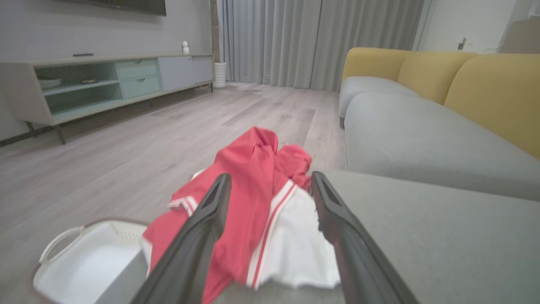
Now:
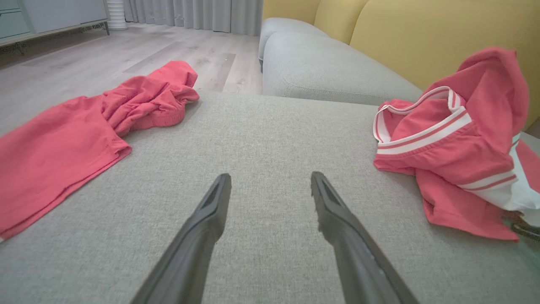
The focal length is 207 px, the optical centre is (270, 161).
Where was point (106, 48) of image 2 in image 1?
[210, 103]
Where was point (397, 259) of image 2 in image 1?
out of view
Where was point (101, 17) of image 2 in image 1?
[208, 79]
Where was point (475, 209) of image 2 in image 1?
out of view
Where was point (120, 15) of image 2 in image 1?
[222, 77]
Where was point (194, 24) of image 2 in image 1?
[278, 82]
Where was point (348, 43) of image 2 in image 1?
[442, 103]
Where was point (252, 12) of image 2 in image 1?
[331, 71]
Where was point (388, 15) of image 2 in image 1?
[496, 78]
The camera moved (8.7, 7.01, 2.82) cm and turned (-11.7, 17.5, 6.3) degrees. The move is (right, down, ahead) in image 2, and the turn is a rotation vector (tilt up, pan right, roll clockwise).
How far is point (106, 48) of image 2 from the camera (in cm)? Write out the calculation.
In image 1: (210, 103)
Lens distortion: too large to triangulate
Estimated depth ≈ 186.7 cm
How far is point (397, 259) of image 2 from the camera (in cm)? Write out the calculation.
In image 1: out of view, so can't triangulate
Estimated depth ≈ 17.9 cm
